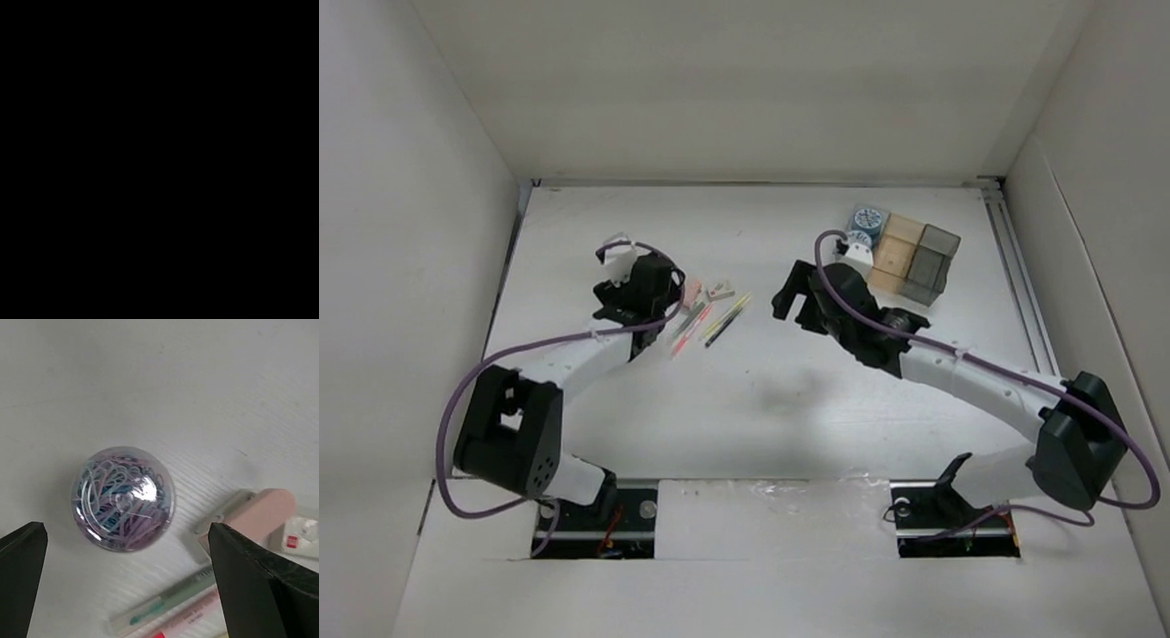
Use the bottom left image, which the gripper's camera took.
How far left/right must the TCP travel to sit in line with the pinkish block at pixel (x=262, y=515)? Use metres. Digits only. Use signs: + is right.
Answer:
0.085
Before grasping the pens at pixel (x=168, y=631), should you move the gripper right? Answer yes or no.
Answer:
yes
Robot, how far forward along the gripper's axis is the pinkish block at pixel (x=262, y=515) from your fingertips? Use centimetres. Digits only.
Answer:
4.3
